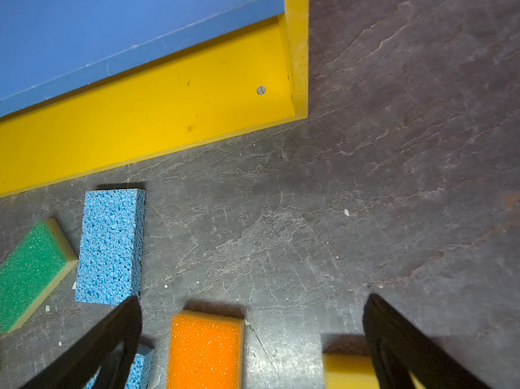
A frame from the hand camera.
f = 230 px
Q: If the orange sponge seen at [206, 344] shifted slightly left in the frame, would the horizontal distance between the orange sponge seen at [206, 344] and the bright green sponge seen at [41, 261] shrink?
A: yes
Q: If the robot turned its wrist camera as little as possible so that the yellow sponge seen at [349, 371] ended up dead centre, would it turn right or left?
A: right
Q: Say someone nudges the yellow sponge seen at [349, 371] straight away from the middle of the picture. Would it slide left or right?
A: right
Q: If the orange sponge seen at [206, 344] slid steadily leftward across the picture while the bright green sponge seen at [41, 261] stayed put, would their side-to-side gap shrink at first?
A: yes
